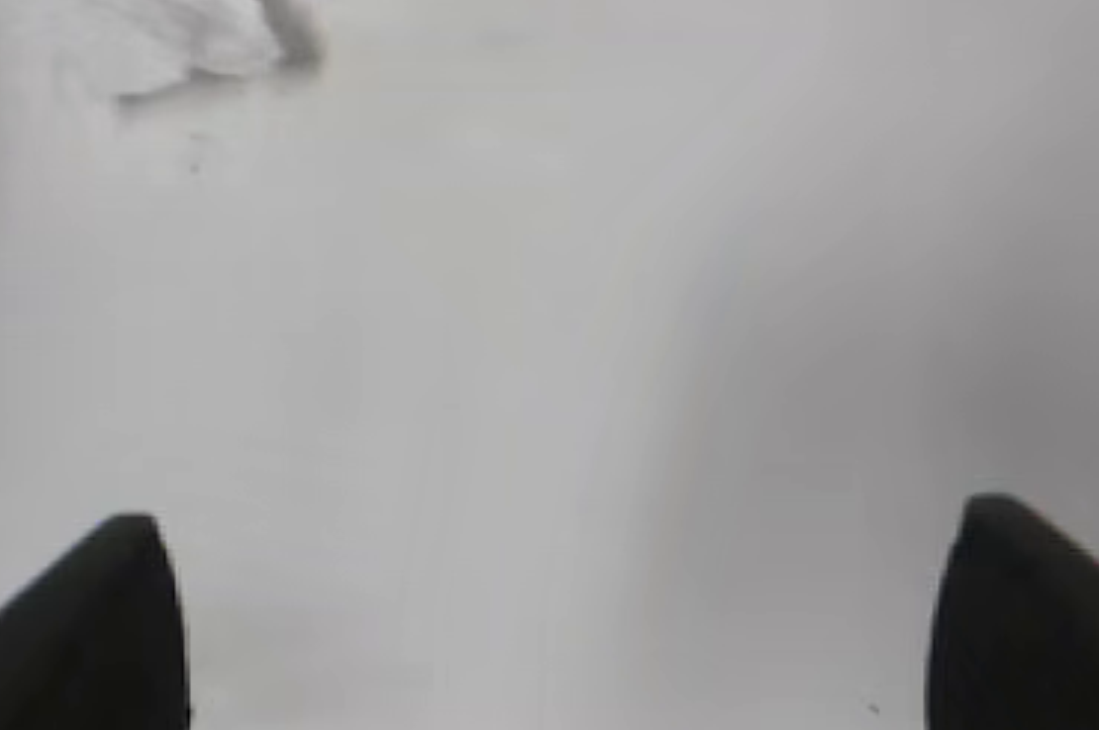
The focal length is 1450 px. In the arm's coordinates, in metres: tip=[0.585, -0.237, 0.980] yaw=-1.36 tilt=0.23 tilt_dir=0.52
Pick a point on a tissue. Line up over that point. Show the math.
Tissue: at (158, 7)
Where the gripper would land: (610, 254)
Gap right in the image ≈ -0.086 m
Gap up in the image ≈ 0.051 m
Image right, in the arm's axes = (cos(yaw), sin(yaw)) = (cos(-1.36), sin(-1.36)) = (0.209, -0.978)
Image up, in the arm's axes = (-sin(yaw), cos(yaw)) = (0.978, 0.209)
Move = gap right × image right + gap up × image up = -0.086 × (0.209, -0.978) + 0.051 × (0.978, 0.209) = (0.032, 0.095) m
Target = tip + move = (0.585, -0.237) + (0.032, 0.095) = (0.617, -0.142) m
Length of the move = √(0.032² + 0.095²) = 0.100 m
Lined up before the move (within 0.02 m)? 0.100 ≥ 0.02, so no
